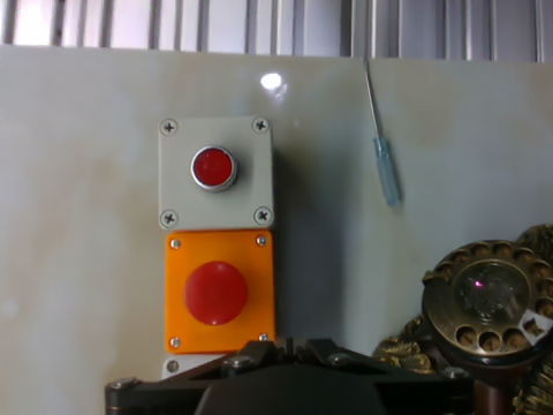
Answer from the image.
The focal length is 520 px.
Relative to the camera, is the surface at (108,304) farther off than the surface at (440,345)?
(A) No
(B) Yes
(B) Yes
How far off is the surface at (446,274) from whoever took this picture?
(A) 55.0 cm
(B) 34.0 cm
(B) 34.0 cm
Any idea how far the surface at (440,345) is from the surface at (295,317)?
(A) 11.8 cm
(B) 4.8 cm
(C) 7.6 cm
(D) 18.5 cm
(A) 11.8 cm
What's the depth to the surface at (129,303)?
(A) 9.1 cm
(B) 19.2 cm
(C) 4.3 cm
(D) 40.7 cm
(D) 40.7 cm
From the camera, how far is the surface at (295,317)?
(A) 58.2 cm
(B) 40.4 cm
(B) 40.4 cm
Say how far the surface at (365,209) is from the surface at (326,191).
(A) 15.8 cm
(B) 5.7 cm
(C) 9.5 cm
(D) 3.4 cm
(D) 3.4 cm
